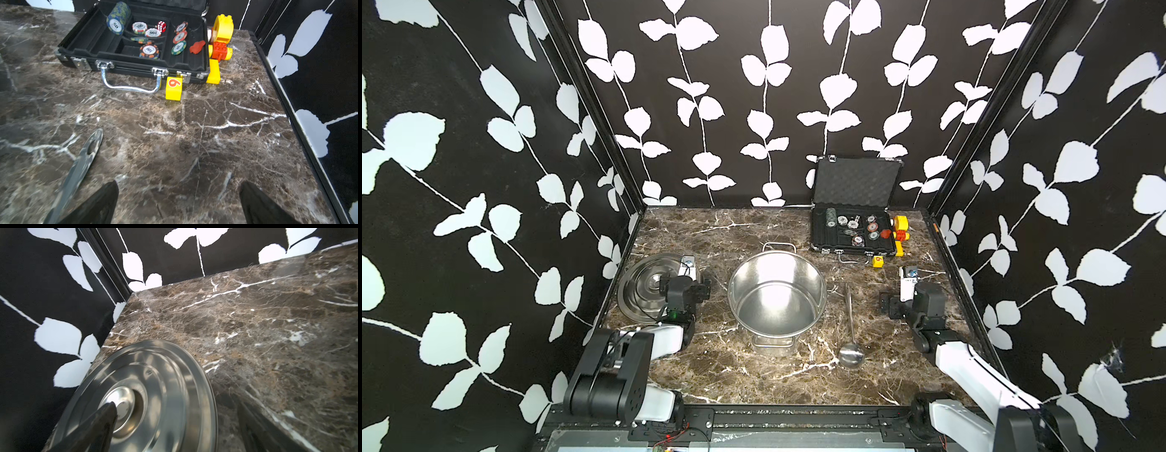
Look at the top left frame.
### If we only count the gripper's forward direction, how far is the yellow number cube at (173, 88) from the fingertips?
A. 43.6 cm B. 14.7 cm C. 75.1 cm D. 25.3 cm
B

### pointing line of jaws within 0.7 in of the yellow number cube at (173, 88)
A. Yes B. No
B

